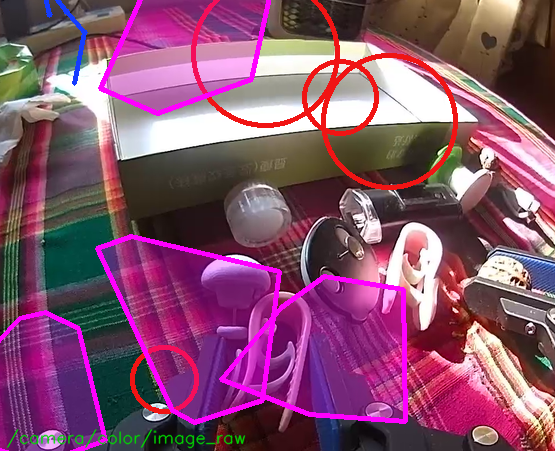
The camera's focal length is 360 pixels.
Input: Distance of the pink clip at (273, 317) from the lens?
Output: Looks like 5 in.
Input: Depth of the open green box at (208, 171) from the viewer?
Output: Depth: 6 in.
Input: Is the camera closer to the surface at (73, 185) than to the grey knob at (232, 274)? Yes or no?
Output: No
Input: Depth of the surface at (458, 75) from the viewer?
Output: 17 in or so.
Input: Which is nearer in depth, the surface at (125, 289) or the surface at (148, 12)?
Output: the surface at (125, 289)
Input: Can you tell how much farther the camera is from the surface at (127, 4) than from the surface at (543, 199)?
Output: 10 in, approximately.
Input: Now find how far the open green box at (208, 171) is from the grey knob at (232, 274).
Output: It's about 2 in.
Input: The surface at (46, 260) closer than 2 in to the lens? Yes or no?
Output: No
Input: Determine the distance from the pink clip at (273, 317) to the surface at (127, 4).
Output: Around 25 in, point to point.
